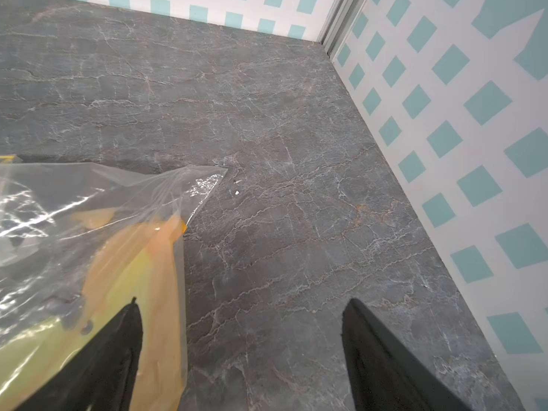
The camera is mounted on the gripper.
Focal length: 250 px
Approach-axis distance from fingertips to the ziploc bag at 25,249, please. A rough figure will do.
7cm.
Camera view: the ziploc bag at 25,249 left or right of the gripper?
Left.
